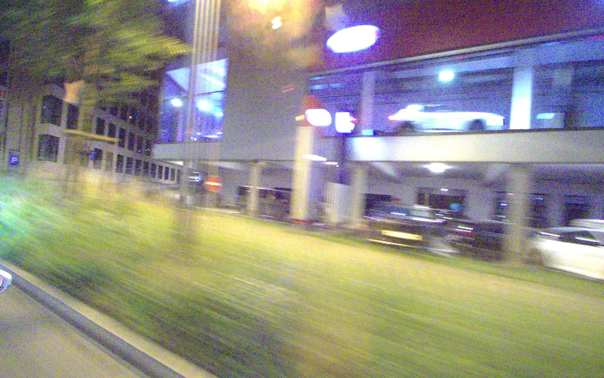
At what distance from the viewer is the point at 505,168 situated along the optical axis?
487 inches

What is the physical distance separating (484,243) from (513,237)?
113 cm

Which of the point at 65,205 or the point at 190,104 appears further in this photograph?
the point at 65,205

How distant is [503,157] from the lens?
10.7 metres

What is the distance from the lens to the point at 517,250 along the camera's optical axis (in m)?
10.7

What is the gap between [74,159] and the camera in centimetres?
636

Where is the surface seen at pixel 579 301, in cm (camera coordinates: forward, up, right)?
(535, -172, 476)

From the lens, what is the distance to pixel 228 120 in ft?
57.7

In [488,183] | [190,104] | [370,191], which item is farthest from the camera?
[370,191]

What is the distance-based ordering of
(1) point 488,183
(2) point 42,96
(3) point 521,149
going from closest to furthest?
(3) point 521,149 → (1) point 488,183 → (2) point 42,96

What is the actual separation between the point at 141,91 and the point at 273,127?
31.1ft

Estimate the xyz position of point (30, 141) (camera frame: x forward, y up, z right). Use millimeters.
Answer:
(29373, 5111, -25817)

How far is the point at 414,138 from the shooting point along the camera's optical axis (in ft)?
40.2

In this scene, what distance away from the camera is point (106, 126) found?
37.3m

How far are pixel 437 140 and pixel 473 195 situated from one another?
12614mm

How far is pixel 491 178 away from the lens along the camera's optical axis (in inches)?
635

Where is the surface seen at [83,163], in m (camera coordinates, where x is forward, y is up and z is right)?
(6.17, 0.65, -4.38)

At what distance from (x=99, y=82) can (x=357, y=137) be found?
31.5ft

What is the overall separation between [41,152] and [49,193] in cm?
2815

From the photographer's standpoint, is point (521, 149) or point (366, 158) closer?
point (521, 149)

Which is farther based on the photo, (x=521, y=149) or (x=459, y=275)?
(x=521, y=149)

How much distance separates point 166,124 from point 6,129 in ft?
82.3

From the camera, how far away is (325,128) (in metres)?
10.9
